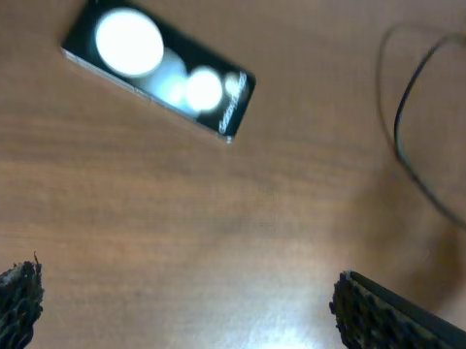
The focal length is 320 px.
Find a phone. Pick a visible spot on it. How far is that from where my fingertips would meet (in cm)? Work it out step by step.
Where the fingertips would meet: at (190, 286), depth ≈ 9.5 cm
Phone: at (122, 44), depth ≈ 26.5 cm
Forward = object depth - fingertip depth = 26.5 - 9.5 = 17.0 cm
Right of the fingertips ≈ -5.9 cm
Down from the fingertips ≈ -14.4 cm
Total distance = sqrt(forward^2 + right^2 + down^2) = sqrt(17.0^2 + (-5.9)^2 + (-14.4)^2) = 23.0 cm
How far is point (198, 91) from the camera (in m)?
0.282
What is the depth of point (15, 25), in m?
0.247
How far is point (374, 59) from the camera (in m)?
0.362
